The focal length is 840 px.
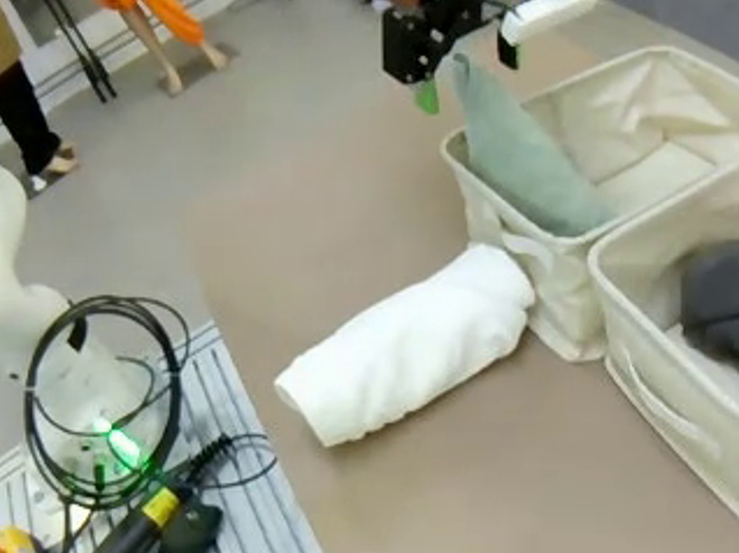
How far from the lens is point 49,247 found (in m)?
3.237

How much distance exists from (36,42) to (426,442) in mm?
4049

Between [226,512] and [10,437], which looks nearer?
[226,512]

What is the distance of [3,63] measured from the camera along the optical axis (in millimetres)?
3231

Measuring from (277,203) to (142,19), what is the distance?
2914 millimetres

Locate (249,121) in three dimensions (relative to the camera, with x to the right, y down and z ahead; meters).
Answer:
(-0.478, -0.617, 3.296)

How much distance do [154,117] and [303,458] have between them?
322.3 centimetres

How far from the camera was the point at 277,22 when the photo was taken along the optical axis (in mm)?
3972

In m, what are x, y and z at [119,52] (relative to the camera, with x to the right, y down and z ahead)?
(-1.331, -1.211, 4.265)

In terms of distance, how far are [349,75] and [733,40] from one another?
145.5 centimetres

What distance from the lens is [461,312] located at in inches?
28.10

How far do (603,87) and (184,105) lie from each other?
3085 mm

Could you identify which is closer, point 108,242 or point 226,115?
point 108,242

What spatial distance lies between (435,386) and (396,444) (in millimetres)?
63

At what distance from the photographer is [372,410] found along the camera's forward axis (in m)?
0.704

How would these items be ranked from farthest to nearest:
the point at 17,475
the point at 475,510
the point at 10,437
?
the point at 10,437, the point at 17,475, the point at 475,510

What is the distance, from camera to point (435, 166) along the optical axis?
1.010 m

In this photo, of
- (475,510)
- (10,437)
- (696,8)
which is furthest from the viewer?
(696,8)

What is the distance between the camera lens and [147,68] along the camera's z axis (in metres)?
4.202

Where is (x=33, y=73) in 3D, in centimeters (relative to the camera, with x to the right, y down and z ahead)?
(-177.0, -110.6, 413.9)

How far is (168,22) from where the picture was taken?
11.751 ft

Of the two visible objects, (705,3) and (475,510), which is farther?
(705,3)

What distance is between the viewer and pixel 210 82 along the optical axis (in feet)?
12.295
